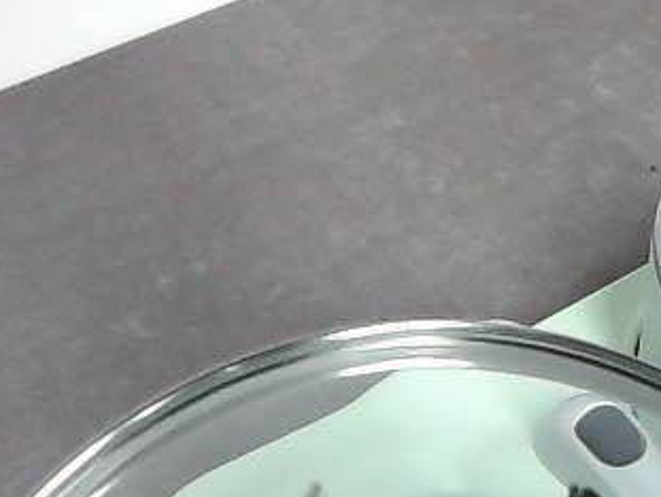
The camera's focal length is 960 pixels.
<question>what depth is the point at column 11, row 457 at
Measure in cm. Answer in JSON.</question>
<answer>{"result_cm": 46}</answer>
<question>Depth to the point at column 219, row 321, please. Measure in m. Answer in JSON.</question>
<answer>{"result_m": 0.50}</answer>
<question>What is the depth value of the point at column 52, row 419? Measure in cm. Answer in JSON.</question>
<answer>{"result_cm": 47}</answer>
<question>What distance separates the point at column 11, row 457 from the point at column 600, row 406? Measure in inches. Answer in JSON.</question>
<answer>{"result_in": 14}</answer>
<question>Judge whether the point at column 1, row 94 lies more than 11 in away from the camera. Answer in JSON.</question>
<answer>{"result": true}</answer>
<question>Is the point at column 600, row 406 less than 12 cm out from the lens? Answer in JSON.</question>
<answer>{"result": false}</answer>
